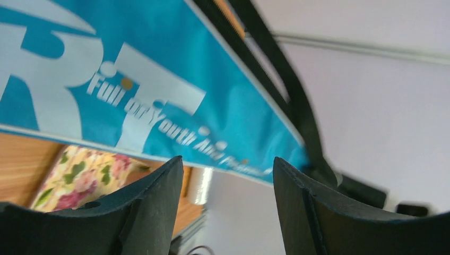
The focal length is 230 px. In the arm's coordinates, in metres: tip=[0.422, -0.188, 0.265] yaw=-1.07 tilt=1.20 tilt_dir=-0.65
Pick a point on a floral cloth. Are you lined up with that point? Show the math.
Floral cloth: pixel (89, 172)
Going straight down, the gripper lands at: (3, 96)
Offset right in the image ≈ 0.061 m
Offset up in the image ≈ -0.147 m
Image right, in the arm's axes = (cos(yaw), sin(yaw)) = (cos(-1.07), sin(-1.07)) = (0.480, -0.877)
Image up, in the arm's axes = (-sin(yaw), cos(yaw)) = (0.877, 0.480)
Move = offset right * image right + offset up * image up = 0.061 * (0.480, -0.877) + (-0.147) * (0.877, 0.480) = (-0.100, -0.124) m
New position = tip + move = (0.422, -0.188) + (-0.100, -0.124) = (0.322, -0.312) m
Distance to move = sqrt((-0.100)^2 + (-0.124)^2) = 0.159 m
Lined up (within 0.02 m)? 0.159 >= 0.02, so no
